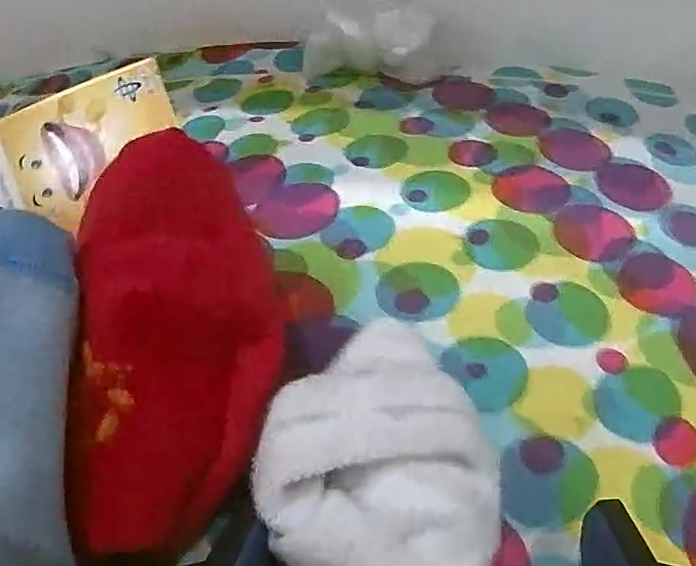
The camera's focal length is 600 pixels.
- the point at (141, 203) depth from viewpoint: 14 centimeters
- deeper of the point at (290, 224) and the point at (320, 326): the point at (290, 224)
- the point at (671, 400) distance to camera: 14 centimeters
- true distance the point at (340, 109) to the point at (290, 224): 8 centimeters
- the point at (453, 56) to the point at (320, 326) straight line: 17 centimeters
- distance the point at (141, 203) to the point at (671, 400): 14 centimeters
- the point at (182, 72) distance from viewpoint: 30 centimeters
